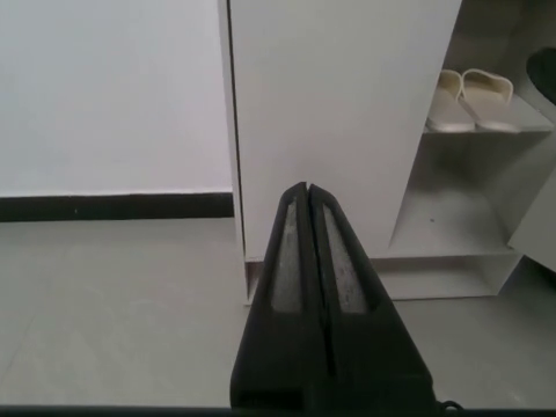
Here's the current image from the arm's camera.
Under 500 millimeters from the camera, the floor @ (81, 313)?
no
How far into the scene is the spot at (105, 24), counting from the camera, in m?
0.688 meters
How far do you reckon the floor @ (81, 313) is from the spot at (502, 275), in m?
0.868 meters
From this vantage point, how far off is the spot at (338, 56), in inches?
17.8 inches
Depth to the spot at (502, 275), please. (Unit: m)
0.776 meters
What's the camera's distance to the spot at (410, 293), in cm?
80.1 centimeters
